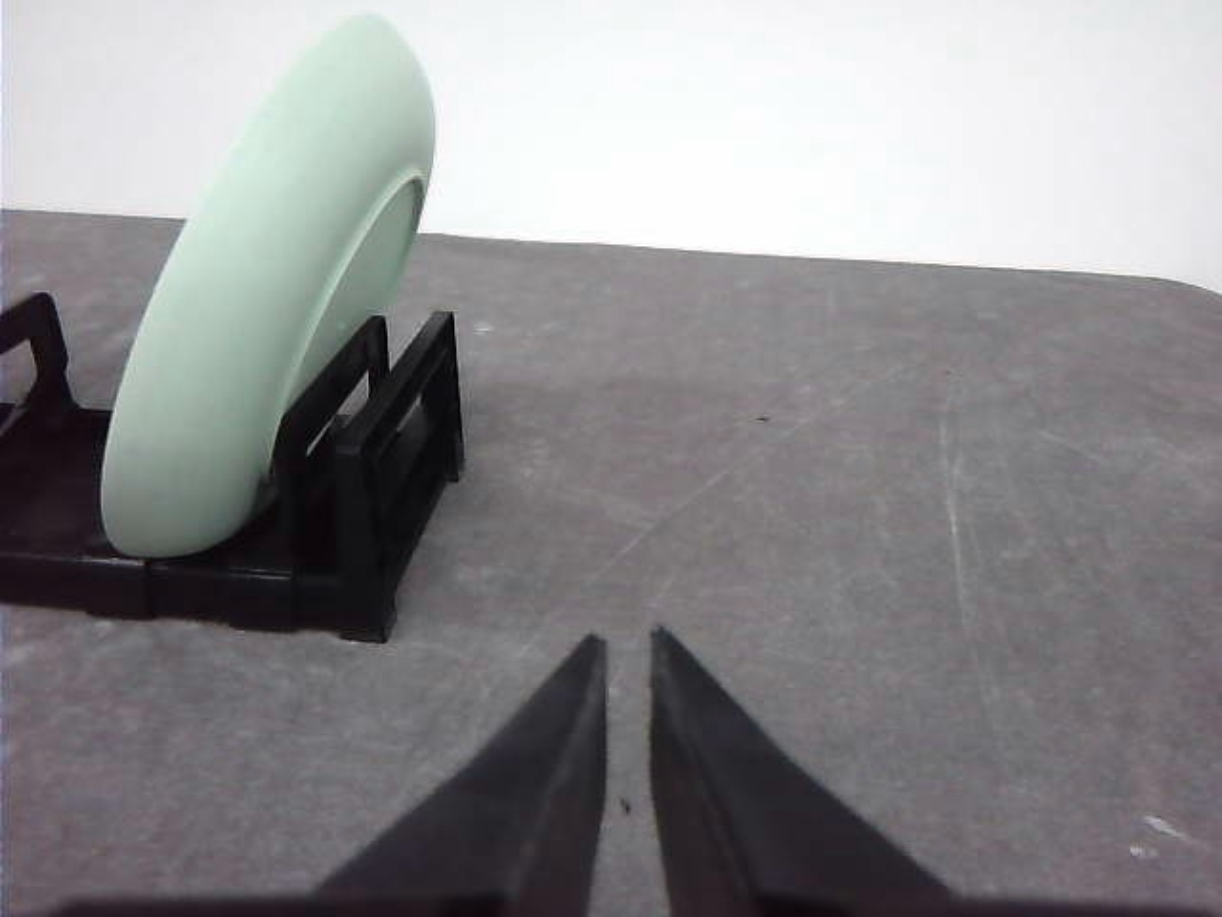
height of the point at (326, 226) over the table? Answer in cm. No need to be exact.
around 14 cm
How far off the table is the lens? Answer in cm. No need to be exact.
around 22 cm
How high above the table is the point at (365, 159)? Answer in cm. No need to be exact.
around 16 cm
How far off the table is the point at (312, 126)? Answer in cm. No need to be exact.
around 17 cm
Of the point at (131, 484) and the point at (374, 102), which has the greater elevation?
the point at (374, 102)
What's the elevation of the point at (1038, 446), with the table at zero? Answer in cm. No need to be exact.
around 0 cm
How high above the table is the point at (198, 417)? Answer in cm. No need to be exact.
around 10 cm
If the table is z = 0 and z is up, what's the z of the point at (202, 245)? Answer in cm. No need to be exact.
around 14 cm
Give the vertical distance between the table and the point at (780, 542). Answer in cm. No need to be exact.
around 0 cm
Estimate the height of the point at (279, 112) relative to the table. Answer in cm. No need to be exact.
around 17 cm
